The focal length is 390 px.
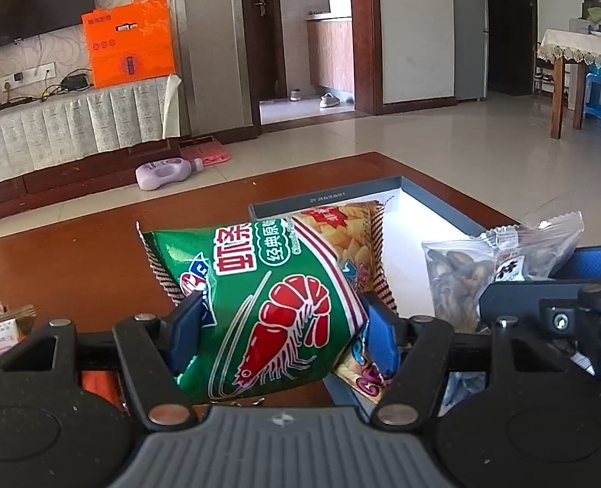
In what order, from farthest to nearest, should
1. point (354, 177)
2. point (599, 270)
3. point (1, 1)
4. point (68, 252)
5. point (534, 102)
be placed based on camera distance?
point (534, 102)
point (1, 1)
point (354, 177)
point (68, 252)
point (599, 270)

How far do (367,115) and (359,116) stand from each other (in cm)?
7.8

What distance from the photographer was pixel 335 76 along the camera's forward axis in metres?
3.329

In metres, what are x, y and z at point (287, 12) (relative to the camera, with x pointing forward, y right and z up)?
(3.318, -0.112, 2.289)

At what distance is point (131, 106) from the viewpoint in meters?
1.627

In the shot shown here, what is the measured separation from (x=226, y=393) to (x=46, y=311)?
0.879 feet

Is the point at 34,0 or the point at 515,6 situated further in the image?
the point at 515,6

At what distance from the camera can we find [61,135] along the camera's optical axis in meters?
1.541

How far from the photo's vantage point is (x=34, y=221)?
60.12 inches

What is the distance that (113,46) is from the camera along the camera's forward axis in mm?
1462

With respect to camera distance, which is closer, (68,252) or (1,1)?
(68,252)

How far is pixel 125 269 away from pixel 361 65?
2.801 meters

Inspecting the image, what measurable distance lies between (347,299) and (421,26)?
318.0cm

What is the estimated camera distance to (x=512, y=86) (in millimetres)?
3842

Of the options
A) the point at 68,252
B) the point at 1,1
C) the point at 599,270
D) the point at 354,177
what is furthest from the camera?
the point at 1,1

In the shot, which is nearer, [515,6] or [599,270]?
[599,270]

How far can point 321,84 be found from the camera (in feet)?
11.827

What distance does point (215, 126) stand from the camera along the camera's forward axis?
227.2 cm

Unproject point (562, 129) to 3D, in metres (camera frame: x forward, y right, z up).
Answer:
(2.422, 2.087, 0.844)

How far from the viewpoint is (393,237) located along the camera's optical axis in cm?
35.8

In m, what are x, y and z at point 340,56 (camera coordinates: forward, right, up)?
(3.168, 0.378, 1.681)

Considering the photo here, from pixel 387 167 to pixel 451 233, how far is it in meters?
0.241

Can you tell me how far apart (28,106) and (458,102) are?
11.094 feet
